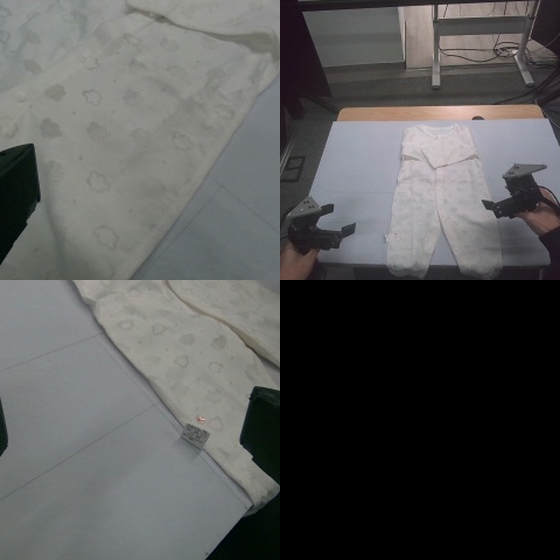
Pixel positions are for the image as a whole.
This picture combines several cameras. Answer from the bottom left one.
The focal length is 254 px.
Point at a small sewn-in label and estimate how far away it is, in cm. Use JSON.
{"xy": [195, 435], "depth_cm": 19.7}
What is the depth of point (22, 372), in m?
0.210
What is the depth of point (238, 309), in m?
0.314
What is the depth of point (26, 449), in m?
0.177
